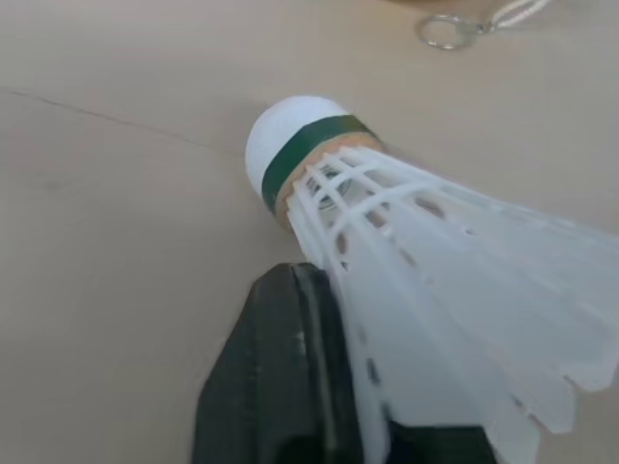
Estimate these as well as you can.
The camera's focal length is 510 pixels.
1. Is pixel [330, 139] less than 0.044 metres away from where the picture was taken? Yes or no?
No.
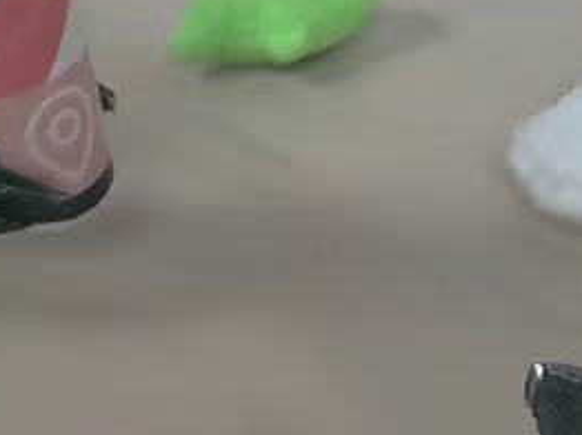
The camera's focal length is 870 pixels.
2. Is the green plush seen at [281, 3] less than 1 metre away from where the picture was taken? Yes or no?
Yes.
